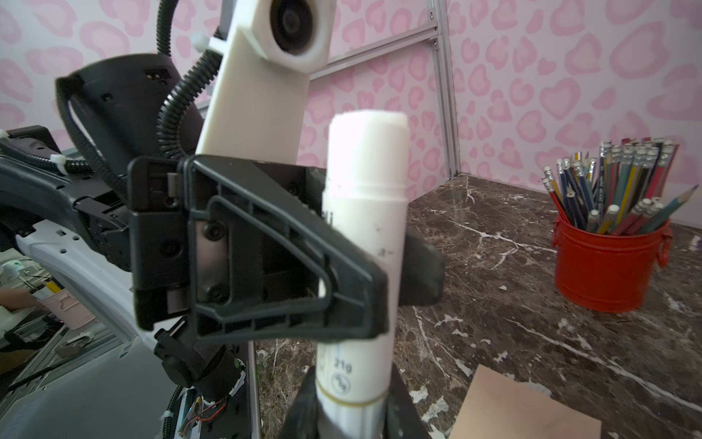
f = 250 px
how far behind point <231, 130>, depth-wise, is point <114, 251>, in mm? No need to be exact. Number only.
=> 72
Compute the depth of point <287, 401> in camera coordinates. (Unit: mm) No need to be exact. Number only.
=> 359
hey which is further back, point <416, 30> or point <509, 24>
=> point <416, 30>
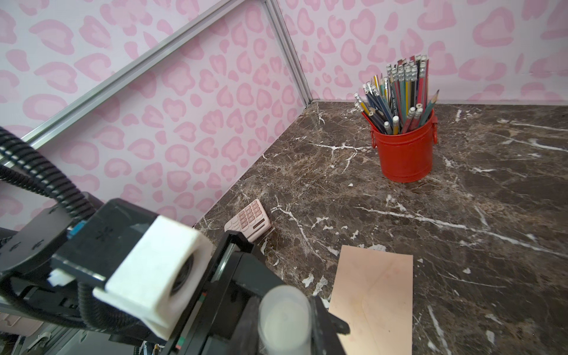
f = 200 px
how far behind point <179, 236>, depth-wise, is point <491, 50>, in mm? No need to be exact. Number only.
=> 308
Compute the depth of point <336, 105> in camera coordinates. (Unit: mm) No need to be exact. Number only.
=> 701
hey which is further back, point <243, 224> or point <479, 332>
=> point <243, 224>
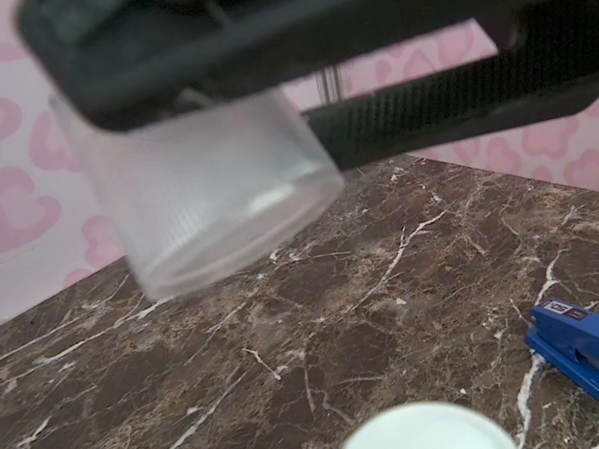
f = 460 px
how far behind point <65, 424>, depth-wise, is point <31, 100>, in mm? No need to be exact. Number only.
=> 169
Compute the depth of point <342, 430> in camera coordinates. (Unit: mm) No need to be exact. Number only.
=> 328
hey which is further back, point <519, 309> or point <538, 309>
=> point <519, 309>
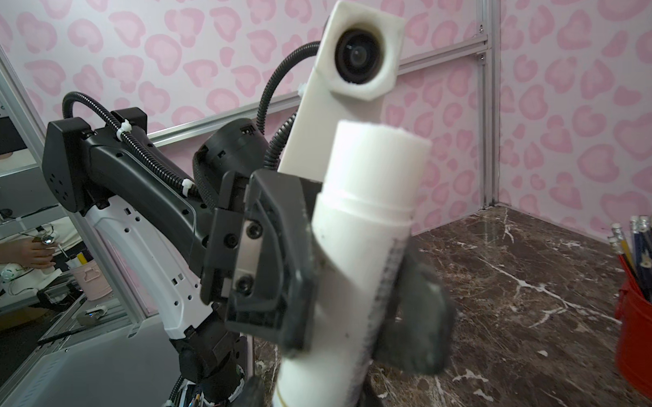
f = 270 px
how far behind point <164, 395>, depth-wise, is point <434, 167>, in mm? No need to be exact. Number only.
=> 351
Compute the depth of point <262, 65> in camera coordinates. (Unit: mm) No need to be exact. Number only.
=> 617
hey which is further back, point <1, 309> or point <143, 5>
=> point <1, 309>
